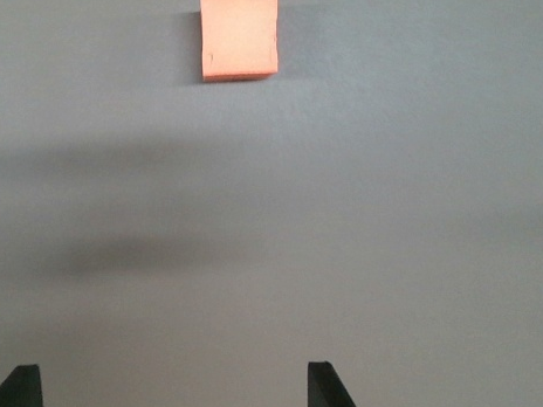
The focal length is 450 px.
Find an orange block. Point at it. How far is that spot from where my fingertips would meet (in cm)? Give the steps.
Where the fingertips would meet: pixel (175, 371), depth ≈ 16.4 cm
Orange block: pixel (240, 18), depth ≈ 37.0 cm
Ahead = object depth - fingertip depth = 37.0 - 16.4 = 20.6 cm
Right of the fingertips ≈ 4.0 cm
Down from the fingertips ≈ -21.4 cm
Distance = √(ahead² + right² + down²) = √(20.6² + 4.0² + (-21.4)²) = 30.0 cm
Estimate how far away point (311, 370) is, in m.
0.14
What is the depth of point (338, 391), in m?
0.13
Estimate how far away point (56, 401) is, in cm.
48.2
